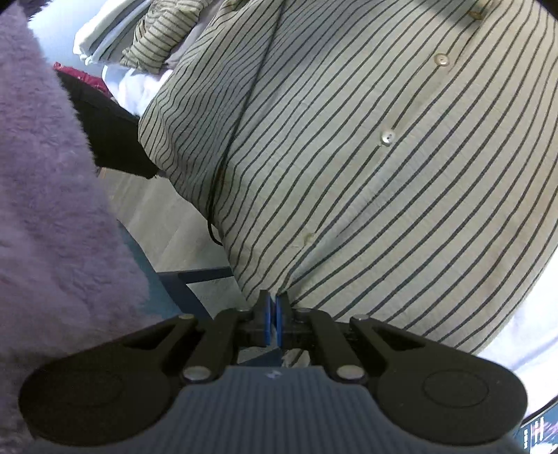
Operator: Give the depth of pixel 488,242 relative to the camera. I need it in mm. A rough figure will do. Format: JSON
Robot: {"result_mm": 137}
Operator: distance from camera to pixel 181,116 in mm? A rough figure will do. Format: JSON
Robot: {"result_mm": 302}
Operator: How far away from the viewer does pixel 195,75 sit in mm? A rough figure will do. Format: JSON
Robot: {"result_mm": 298}
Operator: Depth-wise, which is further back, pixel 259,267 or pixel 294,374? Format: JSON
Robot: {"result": "pixel 259,267"}
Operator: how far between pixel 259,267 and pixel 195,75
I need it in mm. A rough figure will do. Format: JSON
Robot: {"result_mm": 278}
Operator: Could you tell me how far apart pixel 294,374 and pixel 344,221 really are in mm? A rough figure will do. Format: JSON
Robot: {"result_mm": 145}
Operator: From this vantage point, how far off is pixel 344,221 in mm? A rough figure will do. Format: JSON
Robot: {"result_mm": 186}
